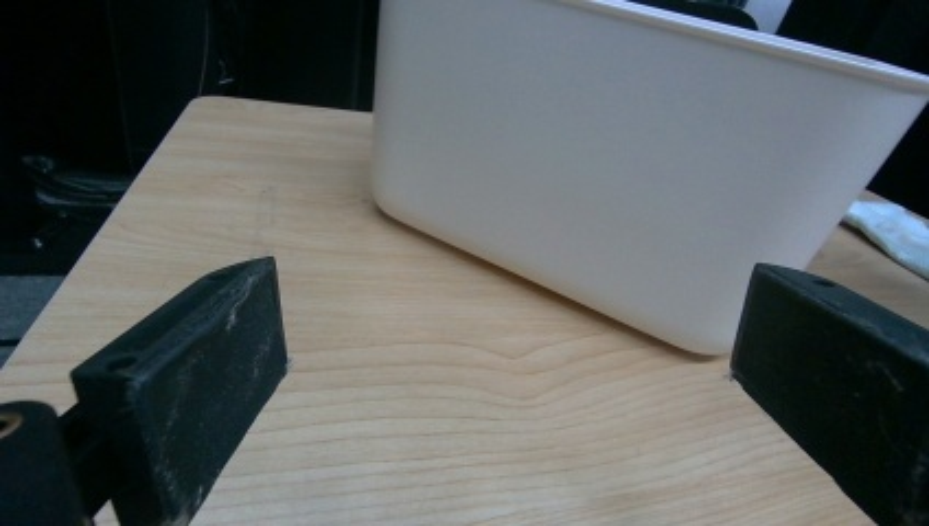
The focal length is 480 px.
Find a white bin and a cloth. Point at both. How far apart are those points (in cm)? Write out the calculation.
White bin: pixel (636, 147), depth: about 21.0 cm
Cloth: pixel (892, 226), depth: about 48.5 cm
Offset in the image plane: about 36.4 cm
Depth offset = 48.5 - 21.0 = 27.5 cm
Distance = sqrt(offset in the image plane^2 + depth offset^2) = sqrt(36.4^2 + 27.5^2) = 45.6 cm
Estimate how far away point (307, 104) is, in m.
1.73
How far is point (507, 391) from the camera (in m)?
0.21
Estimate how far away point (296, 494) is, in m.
0.15
